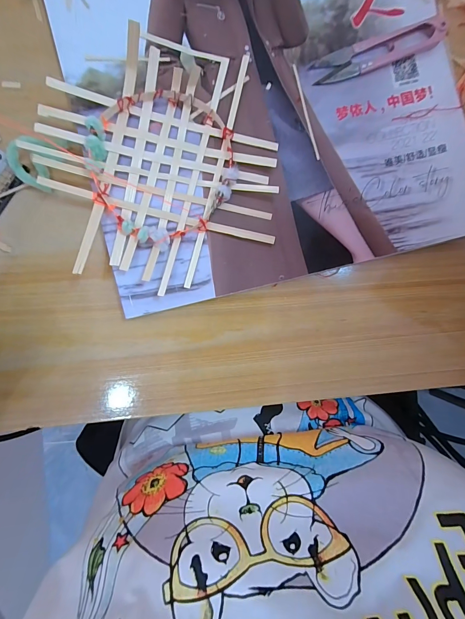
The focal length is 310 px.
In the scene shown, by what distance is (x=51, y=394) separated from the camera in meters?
0.23

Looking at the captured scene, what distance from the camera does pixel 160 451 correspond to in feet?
0.85

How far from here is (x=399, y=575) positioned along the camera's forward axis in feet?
0.47

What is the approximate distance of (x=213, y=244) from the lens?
0.23 meters

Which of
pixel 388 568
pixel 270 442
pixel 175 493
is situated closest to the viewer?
pixel 388 568

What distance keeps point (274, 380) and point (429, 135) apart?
22.4cm

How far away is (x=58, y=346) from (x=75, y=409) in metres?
0.05

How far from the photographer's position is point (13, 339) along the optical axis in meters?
0.23

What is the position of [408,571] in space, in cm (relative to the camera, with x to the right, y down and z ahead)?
(8.3, 12.4, 14.5)

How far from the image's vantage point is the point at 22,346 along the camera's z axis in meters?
0.23

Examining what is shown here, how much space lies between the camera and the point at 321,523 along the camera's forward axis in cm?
16.6

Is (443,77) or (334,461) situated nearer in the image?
(334,461)

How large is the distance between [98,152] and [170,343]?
0.479 feet

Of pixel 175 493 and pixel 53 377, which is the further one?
pixel 53 377

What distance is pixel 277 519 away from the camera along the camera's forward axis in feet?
0.56

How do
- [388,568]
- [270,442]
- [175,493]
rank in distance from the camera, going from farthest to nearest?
[270,442]
[175,493]
[388,568]

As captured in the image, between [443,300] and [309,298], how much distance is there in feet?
0.36

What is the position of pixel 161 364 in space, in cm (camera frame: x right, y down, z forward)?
(-5.5, 4.3, 24.0)

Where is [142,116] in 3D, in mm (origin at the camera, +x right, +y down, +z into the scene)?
(-65, -140, 225)

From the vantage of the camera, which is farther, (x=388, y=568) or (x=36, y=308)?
(x=36, y=308)

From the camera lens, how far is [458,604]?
138 millimetres

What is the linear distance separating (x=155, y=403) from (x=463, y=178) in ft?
0.96

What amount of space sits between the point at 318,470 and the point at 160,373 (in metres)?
0.13
